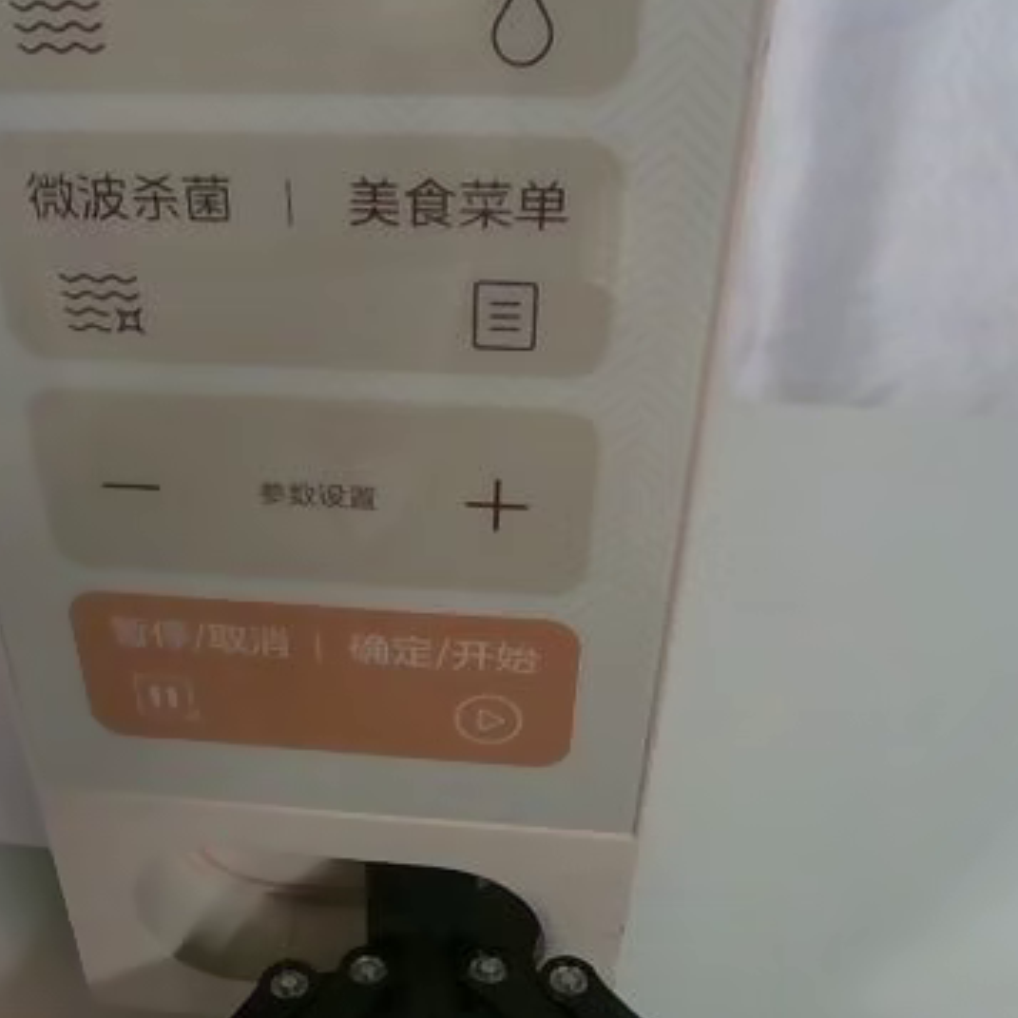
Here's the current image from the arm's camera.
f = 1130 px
<question>Give me a length estimate for the orange button located at (412, 685). Answer in inches. Reply in plain English.</question>
<answer>I'd guess 2.3 inches.</answer>
<question>How far back from the lens is the orange button located at (412, 685)? Answer in inches. Reply in plain English.</question>
<answer>Its depth is about 5.1 inches.</answer>
